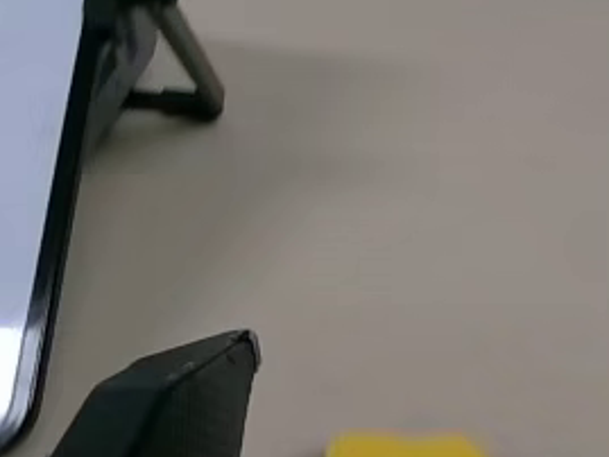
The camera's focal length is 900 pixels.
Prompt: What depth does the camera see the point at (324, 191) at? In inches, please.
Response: Maybe 11.8 in.

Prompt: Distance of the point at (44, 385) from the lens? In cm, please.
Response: The point at (44, 385) sits about 21.4 cm away.

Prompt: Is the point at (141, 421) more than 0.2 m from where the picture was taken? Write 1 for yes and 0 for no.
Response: 0

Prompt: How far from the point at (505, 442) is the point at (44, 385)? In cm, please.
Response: Close to 11.0 cm.

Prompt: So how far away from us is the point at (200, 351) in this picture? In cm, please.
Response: About 9.4 cm from the camera.

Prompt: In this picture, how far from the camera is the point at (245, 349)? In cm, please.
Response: Roughly 10.4 cm from the viewpoint.

